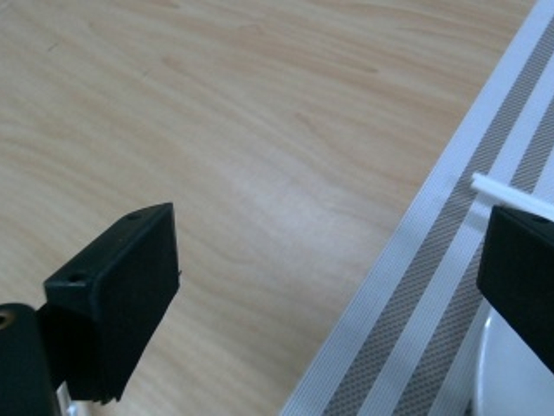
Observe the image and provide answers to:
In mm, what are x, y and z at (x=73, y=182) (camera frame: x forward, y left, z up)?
(230, 122, 15)

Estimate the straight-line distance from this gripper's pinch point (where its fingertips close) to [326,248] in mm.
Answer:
76

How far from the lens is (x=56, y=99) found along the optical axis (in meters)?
0.27

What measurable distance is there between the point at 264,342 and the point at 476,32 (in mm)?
244

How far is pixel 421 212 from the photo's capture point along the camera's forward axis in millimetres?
189

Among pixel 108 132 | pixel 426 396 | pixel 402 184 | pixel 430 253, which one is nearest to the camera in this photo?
pixel 426 396

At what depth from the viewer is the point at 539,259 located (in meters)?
0.07

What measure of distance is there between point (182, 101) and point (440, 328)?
0.20 metres

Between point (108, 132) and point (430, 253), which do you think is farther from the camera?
point (108, 132)

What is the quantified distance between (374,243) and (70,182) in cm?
18.1

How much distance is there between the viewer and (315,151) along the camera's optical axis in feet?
0.71

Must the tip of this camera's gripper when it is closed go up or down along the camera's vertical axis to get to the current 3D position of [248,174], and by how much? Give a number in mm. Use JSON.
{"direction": "up", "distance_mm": 26}

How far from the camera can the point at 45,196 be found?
22.7cm

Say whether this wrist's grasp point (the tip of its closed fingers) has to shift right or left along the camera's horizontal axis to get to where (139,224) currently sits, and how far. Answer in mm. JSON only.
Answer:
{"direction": "left", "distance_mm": 43}

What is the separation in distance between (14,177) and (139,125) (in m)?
0.08

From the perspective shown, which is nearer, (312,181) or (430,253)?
(430,253)

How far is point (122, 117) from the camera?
9.95 inches

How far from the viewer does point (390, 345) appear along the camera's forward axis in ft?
0.52

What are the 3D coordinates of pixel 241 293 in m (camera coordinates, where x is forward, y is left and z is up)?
(0.181, 0.017, -0.041)

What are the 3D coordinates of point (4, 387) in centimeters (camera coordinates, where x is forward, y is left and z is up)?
(4.9, 3.5, -2.3)

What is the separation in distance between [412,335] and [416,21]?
0.717 feet

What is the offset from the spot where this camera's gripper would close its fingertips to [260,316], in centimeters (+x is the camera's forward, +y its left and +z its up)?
(6.2, 2.0, -4.4)

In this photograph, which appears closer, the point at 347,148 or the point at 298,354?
the point at 298,354

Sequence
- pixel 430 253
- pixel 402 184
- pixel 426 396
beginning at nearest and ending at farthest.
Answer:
pixel 426 396
pixel 430 253
pixel 402 184

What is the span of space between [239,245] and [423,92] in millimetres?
146

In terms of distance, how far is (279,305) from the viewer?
175mm

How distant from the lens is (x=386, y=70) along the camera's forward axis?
243 millimetres
